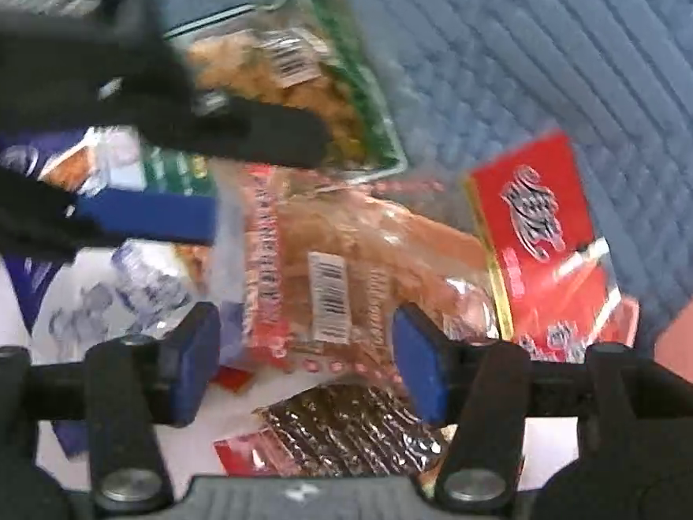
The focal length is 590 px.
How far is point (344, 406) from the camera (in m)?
0.23
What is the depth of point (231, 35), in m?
0.27
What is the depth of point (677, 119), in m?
0.20
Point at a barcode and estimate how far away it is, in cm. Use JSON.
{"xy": [328, 271], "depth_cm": 23.5}
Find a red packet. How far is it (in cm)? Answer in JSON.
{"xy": [556, 292], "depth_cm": 24.1}
